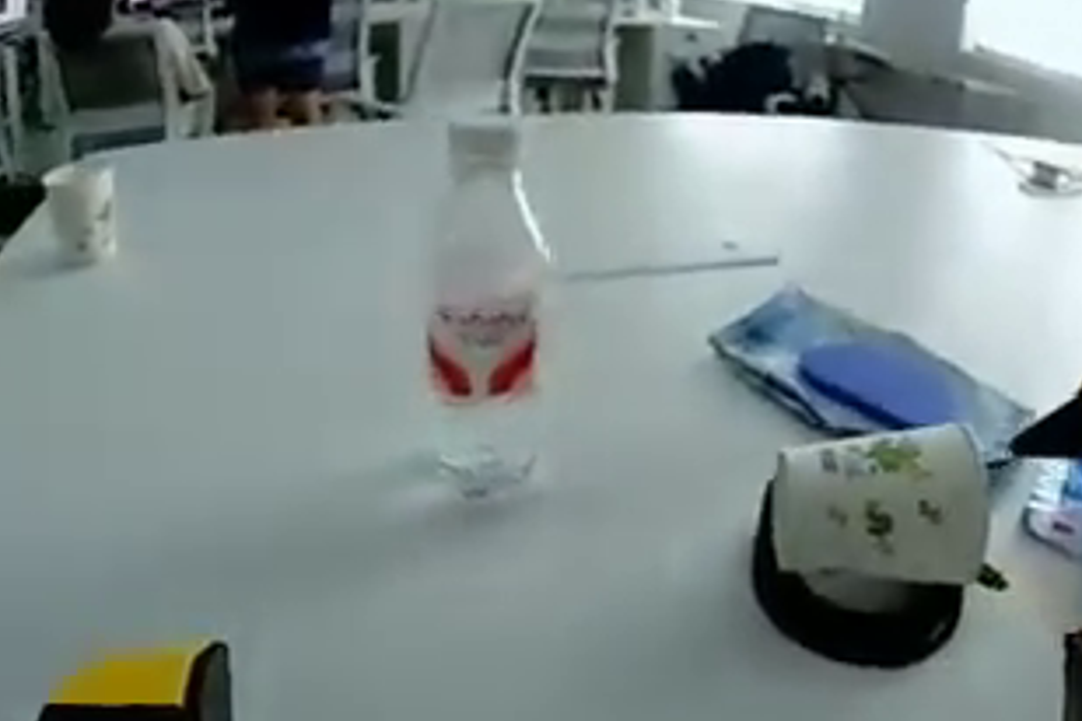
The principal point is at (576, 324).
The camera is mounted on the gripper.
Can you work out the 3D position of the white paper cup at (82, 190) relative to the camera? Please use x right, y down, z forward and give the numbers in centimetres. (-46.5, -12.3, 50.5)
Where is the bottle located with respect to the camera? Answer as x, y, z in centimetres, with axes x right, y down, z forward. (-5.4, -2.7, 29.3)
